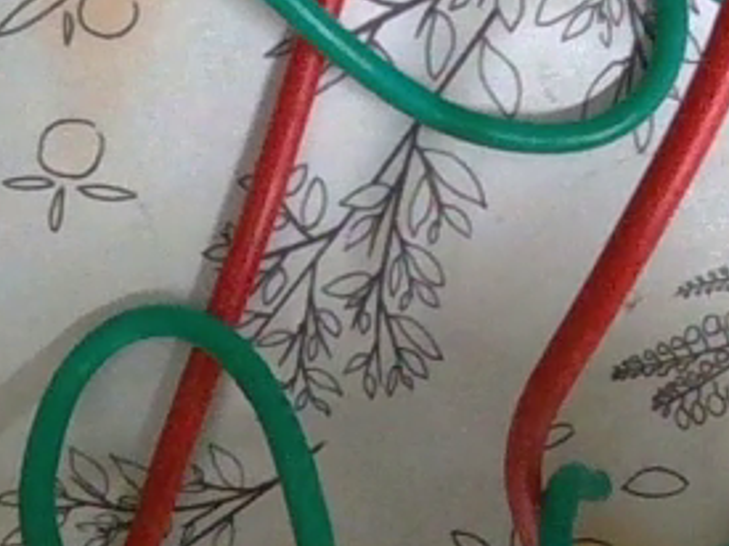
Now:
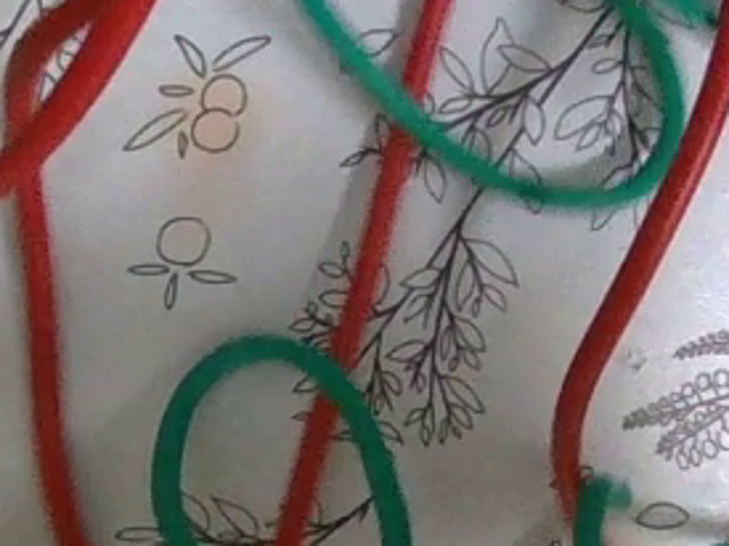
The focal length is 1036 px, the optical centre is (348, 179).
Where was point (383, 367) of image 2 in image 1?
[318, 303]
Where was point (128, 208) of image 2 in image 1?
[1, 107]
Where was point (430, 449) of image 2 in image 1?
[376, 401]
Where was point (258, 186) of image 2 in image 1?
[163, 81]
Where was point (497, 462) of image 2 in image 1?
[456, 418]
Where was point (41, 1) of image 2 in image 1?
out of view
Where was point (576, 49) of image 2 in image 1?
out of view
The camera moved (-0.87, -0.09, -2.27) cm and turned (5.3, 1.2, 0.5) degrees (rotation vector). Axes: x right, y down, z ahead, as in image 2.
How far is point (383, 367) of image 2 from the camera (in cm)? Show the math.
In image 1: (318, 303)
Lens distortion: small
Corrected for the turn = (318, 303) rotated by (-5.3, -1.2, -0.5) degrees = (297, 402)
Disparity in x = 297 - 383 = -86 px
Pixels from centre = 297 - 348 = -51 px
Depth = (focal length · move right - pixels from centre · move ahead) / disparity = (1036 · (-0.87) - (-51) · (-2.27)) / (-86) = (-901.32 - 115.77) / (-86) = -1017.09 / (-86) = 11.8 cm
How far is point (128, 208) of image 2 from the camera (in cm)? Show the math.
In image 1: (1, 107)
Lens distortion: small
Corrected for the turn = (1, 107) rotated by (-5.3, -1.2, -0.5) degrees = (-23, 206)
Disparity in x = -23 - 128 = -151 px
Pixels from centre = -23 - 348 = -371 px
Depth = (focal length · move right - pixels from centre · move ahead) / disparity = (1036 · (-0.87) - (-371) · (-2.27)) / (-151) = (-901.32 - 842.17) / (-151) = -1743.49 / (-151) = 11.5 cm
